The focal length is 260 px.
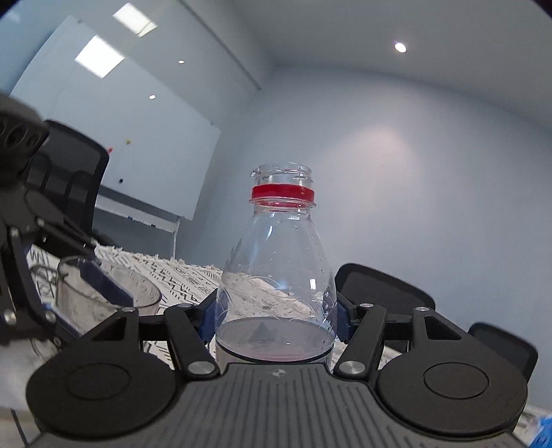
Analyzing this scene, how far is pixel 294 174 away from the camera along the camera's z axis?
0.107 meters

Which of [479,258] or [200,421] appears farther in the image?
[479,258]

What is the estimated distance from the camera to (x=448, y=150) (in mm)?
1453

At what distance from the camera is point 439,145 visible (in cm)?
148.9

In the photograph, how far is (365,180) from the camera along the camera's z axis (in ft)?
5.505

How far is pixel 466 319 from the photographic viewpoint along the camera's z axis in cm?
119.2

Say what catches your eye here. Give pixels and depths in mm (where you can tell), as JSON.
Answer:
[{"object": "bottle", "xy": [281, 275], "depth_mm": 96}, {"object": "red ring", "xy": [283, 194]}]

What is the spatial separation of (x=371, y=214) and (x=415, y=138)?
68.7 cm

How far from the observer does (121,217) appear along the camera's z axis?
163.3cm

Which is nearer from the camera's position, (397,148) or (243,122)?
(397,148)

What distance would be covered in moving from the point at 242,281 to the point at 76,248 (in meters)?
0.187

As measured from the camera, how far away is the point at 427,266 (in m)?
1.385

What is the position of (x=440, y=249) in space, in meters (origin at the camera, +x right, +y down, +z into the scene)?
(0.988, 0.083, 1.370)

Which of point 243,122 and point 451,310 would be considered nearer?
point 451,310

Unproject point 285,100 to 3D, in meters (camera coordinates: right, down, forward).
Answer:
(0.039, -1.268, 2.155)

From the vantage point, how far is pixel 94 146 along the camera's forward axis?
3.132 ft

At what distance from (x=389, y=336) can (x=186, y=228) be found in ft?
7.609

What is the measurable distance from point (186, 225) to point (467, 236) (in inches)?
87.97
